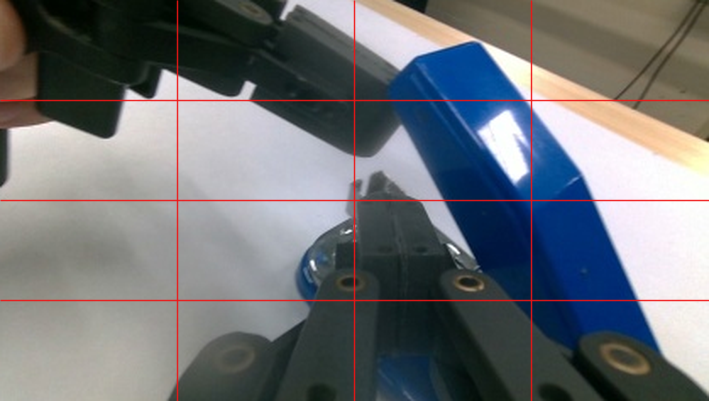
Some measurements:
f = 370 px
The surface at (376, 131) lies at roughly 9.8cm from the camera.
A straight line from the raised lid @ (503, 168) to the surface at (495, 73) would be 2.5cm long.
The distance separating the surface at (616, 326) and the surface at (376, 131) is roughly 6.9cm.
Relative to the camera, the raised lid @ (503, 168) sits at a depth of 7.9cm.
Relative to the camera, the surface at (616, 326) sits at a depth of 7.4cm.
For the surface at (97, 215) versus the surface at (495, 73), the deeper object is the surface at (97, 215).
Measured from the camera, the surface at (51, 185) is 16.7cm away.
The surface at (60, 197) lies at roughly 16.2cm from the camera.
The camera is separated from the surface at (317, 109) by 9.2cm.
